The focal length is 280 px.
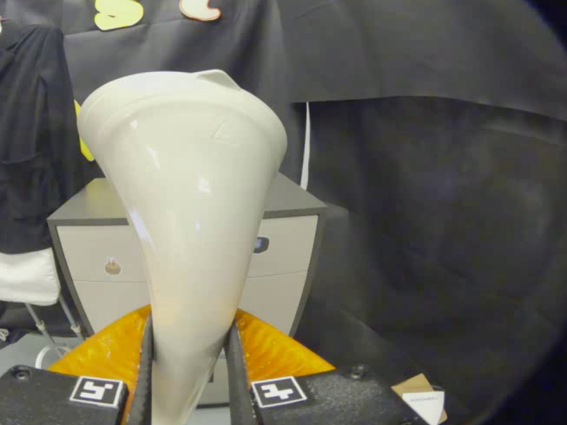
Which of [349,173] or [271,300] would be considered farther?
[349,173]

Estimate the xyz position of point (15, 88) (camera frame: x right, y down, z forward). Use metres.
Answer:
(-0.512, -0.299, 0.325)

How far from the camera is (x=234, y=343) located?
105 millimetres

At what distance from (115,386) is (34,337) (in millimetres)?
1621

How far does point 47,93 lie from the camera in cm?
36.9

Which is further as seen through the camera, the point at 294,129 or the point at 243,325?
the point at 294,129

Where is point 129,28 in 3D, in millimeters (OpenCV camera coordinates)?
(-474, -761, 691)

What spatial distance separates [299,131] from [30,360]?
1.726 metres

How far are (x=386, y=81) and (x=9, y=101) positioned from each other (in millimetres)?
863

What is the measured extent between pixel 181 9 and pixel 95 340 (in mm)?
1129

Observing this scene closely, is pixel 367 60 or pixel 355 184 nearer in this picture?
pixel 367 60

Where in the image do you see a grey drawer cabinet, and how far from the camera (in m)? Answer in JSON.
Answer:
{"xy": [284, 245], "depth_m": 0.565}

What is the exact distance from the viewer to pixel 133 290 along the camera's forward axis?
48.8cm

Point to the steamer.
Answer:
(187, 228)

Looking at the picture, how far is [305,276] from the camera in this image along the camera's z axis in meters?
0.620

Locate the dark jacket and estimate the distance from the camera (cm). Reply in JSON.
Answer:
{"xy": [1, 140], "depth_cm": 34.2}

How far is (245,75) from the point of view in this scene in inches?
37.39

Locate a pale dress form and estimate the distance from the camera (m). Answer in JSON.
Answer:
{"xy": [9, 275], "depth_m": 0.400}

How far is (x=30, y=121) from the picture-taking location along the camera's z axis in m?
0.366

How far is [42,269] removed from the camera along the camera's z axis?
0.440m

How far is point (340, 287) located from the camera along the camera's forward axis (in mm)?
991
